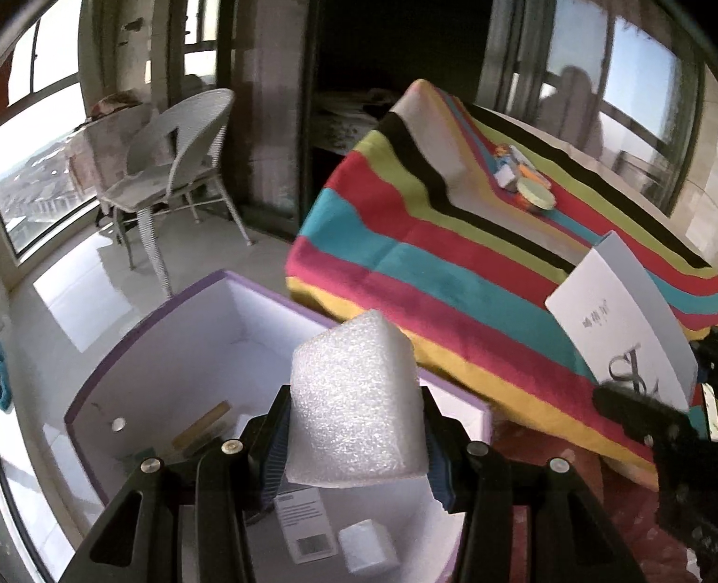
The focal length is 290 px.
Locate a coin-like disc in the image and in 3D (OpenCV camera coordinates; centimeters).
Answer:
(119, 423), at (-23.1, 12.1, 18.4)

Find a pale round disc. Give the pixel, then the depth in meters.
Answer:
(536, 190), 0.414 meters

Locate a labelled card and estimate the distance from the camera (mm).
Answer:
(307,522), 173 mm

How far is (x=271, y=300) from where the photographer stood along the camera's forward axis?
10.16 inches

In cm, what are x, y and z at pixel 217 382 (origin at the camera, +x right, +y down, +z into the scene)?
(-15.8, 9.8, 28.3)

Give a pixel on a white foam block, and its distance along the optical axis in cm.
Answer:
[354, 404], 9.0 cm

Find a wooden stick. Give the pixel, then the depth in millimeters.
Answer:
(203,428), 224 millimeters

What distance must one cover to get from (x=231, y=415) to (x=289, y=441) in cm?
20.8

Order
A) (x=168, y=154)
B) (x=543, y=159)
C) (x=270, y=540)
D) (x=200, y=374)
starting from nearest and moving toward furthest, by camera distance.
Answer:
(x=270, y=540) → (x=200, y=374) → (x=543, y=159) → (x=168, y=154)

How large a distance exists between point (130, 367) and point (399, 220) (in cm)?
31.2

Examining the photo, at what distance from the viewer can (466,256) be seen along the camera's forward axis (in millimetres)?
282

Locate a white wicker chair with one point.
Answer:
(179,151)

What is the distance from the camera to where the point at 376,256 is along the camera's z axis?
10.20 inches

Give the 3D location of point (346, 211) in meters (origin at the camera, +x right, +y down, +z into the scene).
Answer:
(-0.012, -0.080, 0.282)

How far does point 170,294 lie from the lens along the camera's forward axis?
974 millimetres

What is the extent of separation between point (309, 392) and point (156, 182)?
1.13 metres

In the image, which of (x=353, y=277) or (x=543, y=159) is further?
(x=543, y=159)

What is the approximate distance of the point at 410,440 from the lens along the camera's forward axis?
0.08 meters

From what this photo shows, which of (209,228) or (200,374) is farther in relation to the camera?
(209,228)

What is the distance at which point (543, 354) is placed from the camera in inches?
7.65

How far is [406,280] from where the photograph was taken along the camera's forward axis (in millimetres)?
239

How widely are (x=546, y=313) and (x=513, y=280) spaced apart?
0.05 metres

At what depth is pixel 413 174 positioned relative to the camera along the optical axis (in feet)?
1.11
